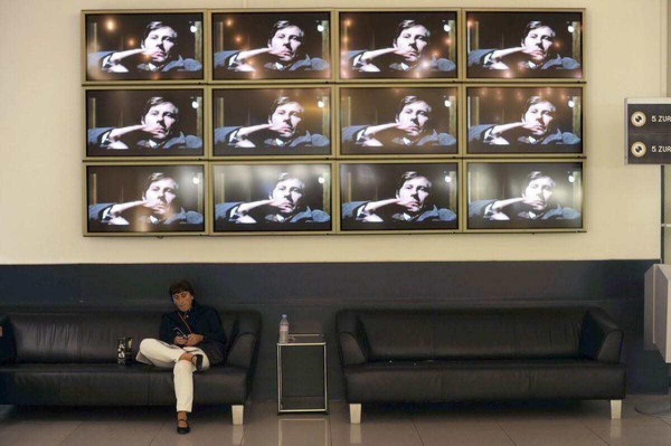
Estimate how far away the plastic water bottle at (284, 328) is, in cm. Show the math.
Endpoints: (284, 313), (283, 343)
Real span: about 23.3 cm
Apparent span = sqrt((284 - 283)^2 + (343 - 313)^2) = 30 px
Focal length: about 890 px
Depth = focal length * real span / apparent span = 890 * 23.3 / 30 = 691.2 cm
